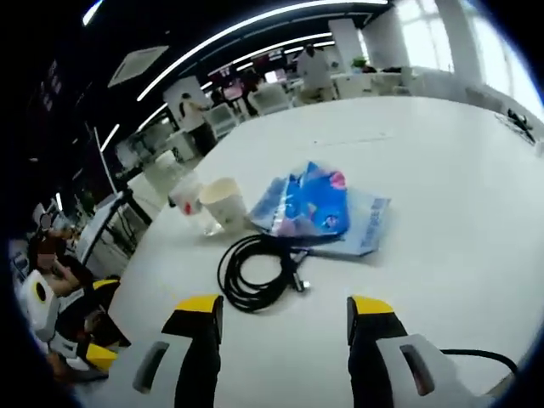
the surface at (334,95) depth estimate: 2350 mm
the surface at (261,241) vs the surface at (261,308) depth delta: 70 mm
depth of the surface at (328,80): 2094 mm
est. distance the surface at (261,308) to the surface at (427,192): 317 mm
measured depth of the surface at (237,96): 2882 mm
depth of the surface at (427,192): 231 mm
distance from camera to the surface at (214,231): 336 mm
